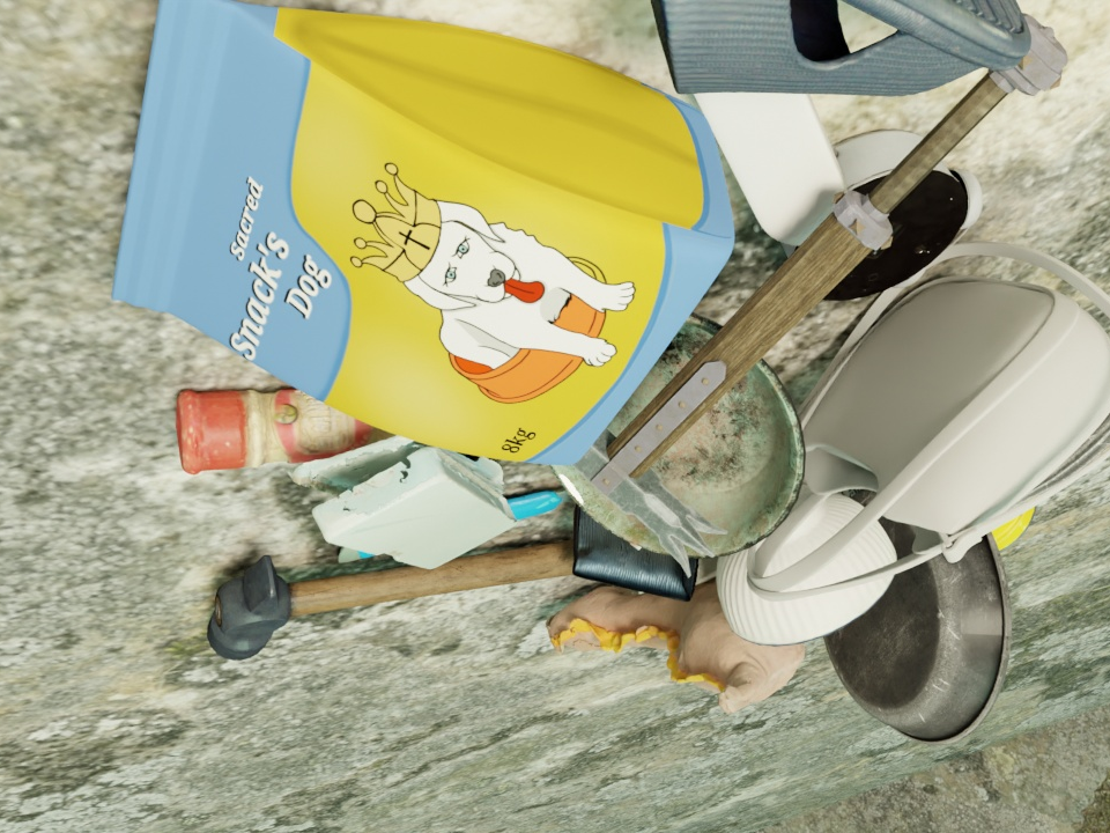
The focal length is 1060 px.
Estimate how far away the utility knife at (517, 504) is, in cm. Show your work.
Edges: (338, 552), (563, 496)
Physical span across the line of sight ≈ 15.5 cm
Apparent span = √((563 − 338)² + (552 − 496)²) = 232 px
Distance from the camera = focal length × physical span ÷ apparent span = 1060 × 15.5 ÷ 232 = 70.8 cm
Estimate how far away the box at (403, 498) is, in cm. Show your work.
Edges: (290, 477), (503, 477)
Physical span across the line of sight ≈ 11.8 cm
Apparent span = 503 − 290 = 213 px
Distance from the camera = focal length × physical span ÷ apparent span = 1060 × 11.8 ÷ 213 = 58.7 cm
